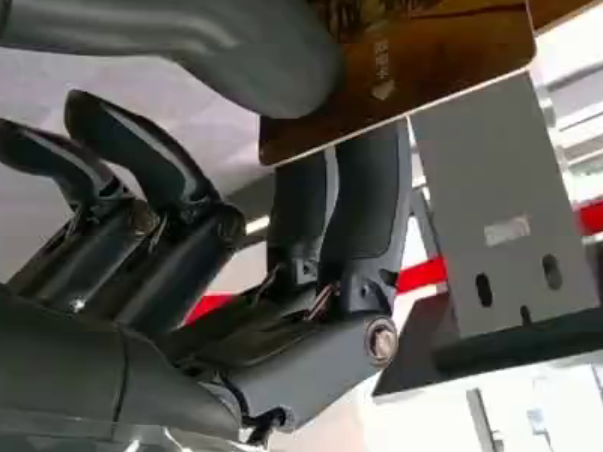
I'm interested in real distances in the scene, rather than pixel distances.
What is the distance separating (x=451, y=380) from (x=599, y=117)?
2968mm

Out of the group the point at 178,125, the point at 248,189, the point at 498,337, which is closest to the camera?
the point at 498,337

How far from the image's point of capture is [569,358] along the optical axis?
85.2 centimetres

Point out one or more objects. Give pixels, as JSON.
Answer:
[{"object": "thin gold-brown rectangular card", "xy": [414, 21]}]

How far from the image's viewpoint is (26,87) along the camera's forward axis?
1992 millimetres

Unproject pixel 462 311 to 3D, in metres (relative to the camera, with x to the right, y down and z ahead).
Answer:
(0.238, 0.126, 0.957)

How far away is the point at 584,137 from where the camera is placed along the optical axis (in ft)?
11.369

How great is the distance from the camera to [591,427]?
3.648 meters

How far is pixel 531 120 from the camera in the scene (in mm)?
935

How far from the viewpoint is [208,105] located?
2.407 meters

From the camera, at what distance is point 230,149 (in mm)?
2917

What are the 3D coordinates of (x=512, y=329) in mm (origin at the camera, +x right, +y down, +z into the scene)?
(296, 145, 908)

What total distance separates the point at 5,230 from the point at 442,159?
2.823 metres

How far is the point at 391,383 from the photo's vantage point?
3.259ft

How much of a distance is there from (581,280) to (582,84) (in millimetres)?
2560

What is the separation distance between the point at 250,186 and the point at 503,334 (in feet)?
8.699

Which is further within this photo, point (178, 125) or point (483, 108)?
point (178, 125)

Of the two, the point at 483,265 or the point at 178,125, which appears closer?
the point at 483,265
